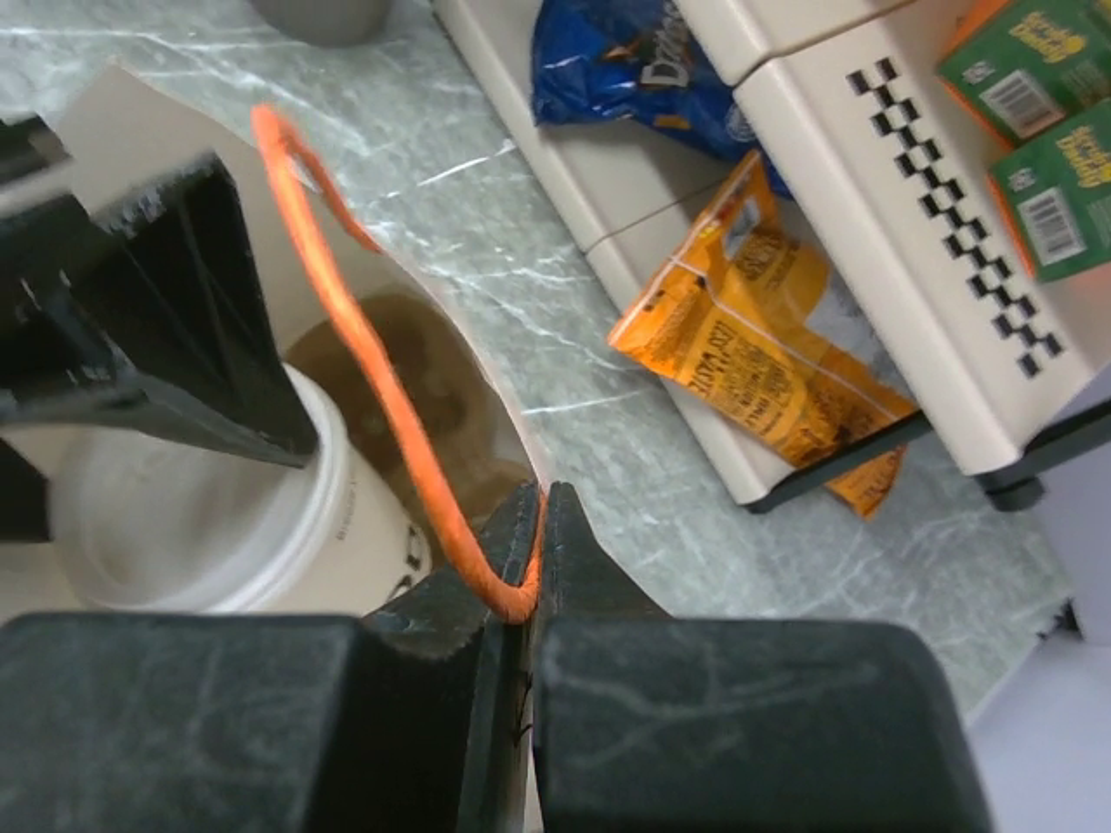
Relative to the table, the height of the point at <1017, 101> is 0.249 meters.
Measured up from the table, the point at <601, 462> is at 0.000 meters.
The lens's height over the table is 0.465 meters.
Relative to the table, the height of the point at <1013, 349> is 0.228 meters.
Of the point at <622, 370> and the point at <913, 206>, the point at <913, 206> is higher.
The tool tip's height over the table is 0.322 meters.
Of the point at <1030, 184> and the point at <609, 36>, the point at <609, 36> is lower.
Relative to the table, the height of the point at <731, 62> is 0.218 meters.
